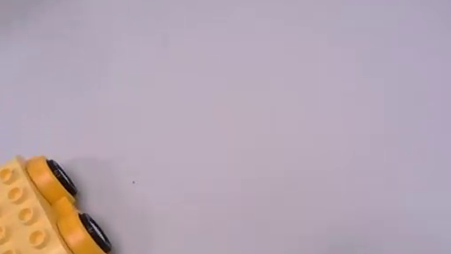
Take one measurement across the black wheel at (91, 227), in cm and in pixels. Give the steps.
Physical size ~ 2.7 cm
Edge pixels: (81, 213), (110, 251)
Size in the image = sqrt((110 - 81)**2 + (251 - 213)**2) = 48 px
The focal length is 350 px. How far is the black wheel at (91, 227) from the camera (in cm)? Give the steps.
Depth = focal length * physical size / size in the image = 350 * 2.7 / 48 = 19.7 cm
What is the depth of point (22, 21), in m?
0.336
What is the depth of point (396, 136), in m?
0.224
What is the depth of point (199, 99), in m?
0.259
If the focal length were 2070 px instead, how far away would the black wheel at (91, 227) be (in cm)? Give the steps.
Depth = focal length * physical size / size in the image = 2070 * 2.7 / 48 = 116.4 cm
